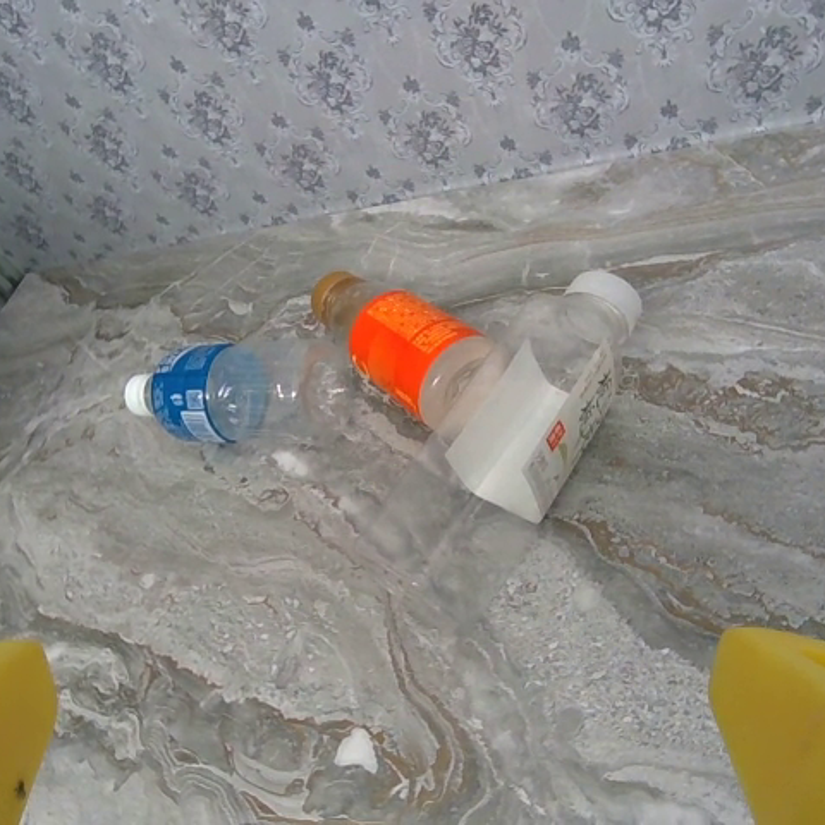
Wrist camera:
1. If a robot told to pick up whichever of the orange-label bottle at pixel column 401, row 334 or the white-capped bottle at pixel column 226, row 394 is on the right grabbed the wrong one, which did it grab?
the white-capped bottle
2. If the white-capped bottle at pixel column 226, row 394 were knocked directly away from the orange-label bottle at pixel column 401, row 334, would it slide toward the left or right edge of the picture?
left
